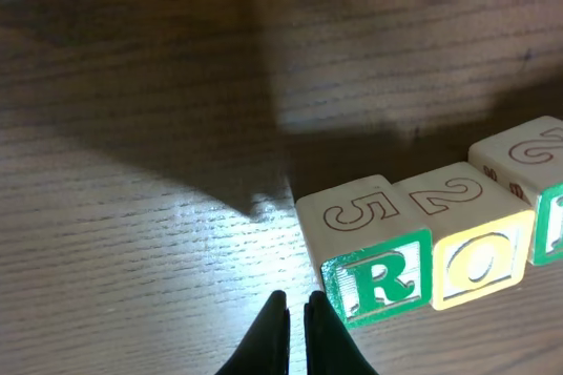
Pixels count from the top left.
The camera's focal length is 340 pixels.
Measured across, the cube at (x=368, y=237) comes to 1 inch.
